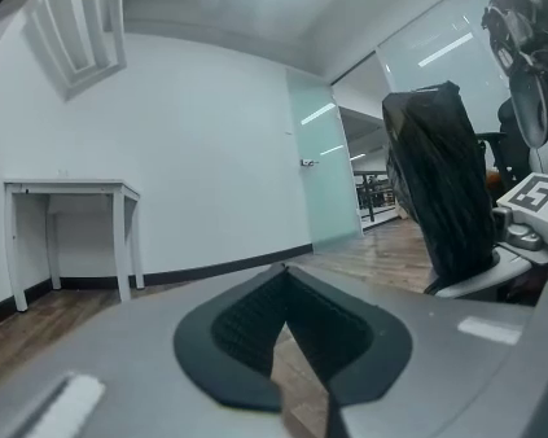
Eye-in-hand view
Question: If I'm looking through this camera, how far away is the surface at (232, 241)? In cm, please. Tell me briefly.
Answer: Looking through the camera, the surface at (232, 241) is about 185.9 cm away.

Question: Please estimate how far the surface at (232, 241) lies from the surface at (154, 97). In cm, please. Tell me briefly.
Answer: A string stretched from the surface at (232, 241) to the surface at (154, 97) would measure 157.4 cm.

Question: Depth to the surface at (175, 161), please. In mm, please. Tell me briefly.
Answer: The surface at (175, 161) appears at a camera distance of 1598 mm.

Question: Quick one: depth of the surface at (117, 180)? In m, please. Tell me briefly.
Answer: The surface at (117, 180) is at a depth of 0.915 m.

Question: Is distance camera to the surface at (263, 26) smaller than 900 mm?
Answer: no

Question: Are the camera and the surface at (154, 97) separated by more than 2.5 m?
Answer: no

